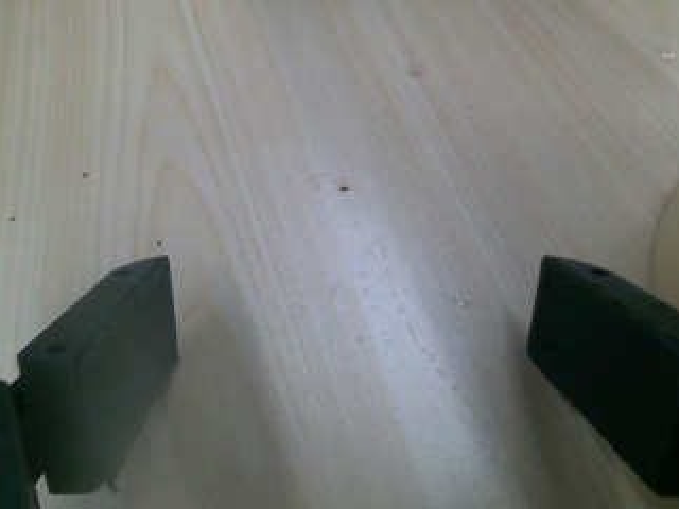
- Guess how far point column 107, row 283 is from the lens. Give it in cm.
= 7.4
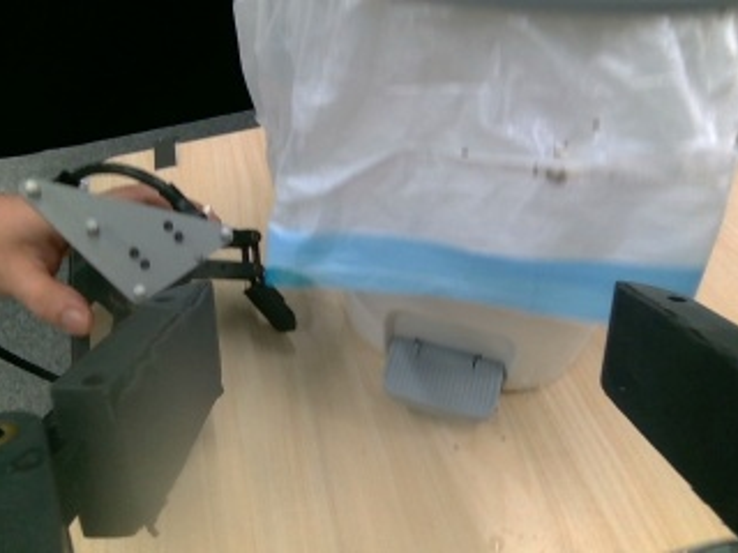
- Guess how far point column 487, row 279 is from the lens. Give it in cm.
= 16.4
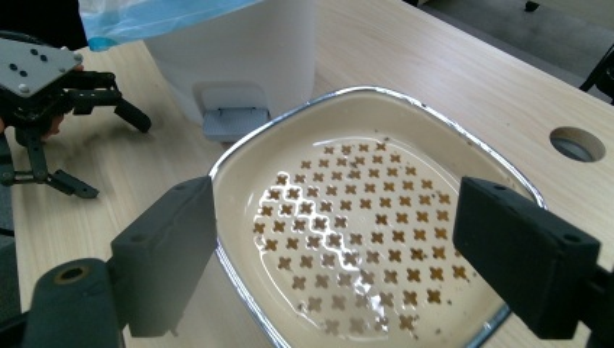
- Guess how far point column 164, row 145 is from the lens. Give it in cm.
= 35.8
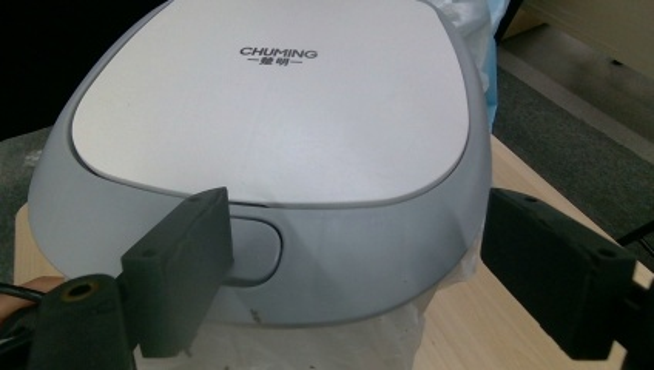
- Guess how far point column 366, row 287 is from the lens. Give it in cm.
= 10.1
